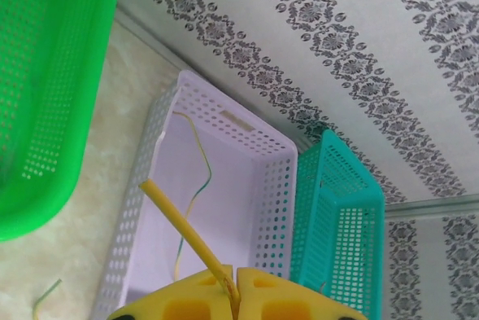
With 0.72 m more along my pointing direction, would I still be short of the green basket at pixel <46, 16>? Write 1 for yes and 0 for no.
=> 0
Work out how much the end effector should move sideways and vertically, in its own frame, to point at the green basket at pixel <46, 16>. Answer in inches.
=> 9.0 in left and 2.6 in up.
